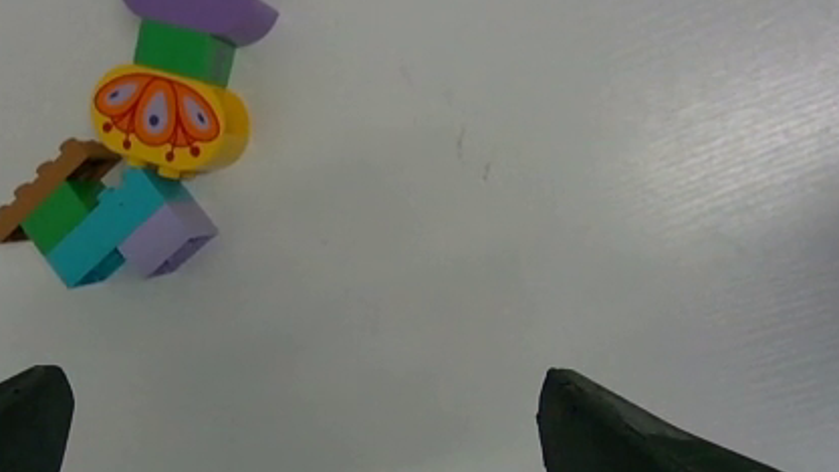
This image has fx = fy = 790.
Scanning this photo from top to bottom, which do you reach first, the green brick located at (174, 49) or the purple brick located at (174, 234)?
Answer: the green brick
If the green brick located at (174, 49) is the target, which direction of camera turn would correct the aim, right or left?
Answer: left
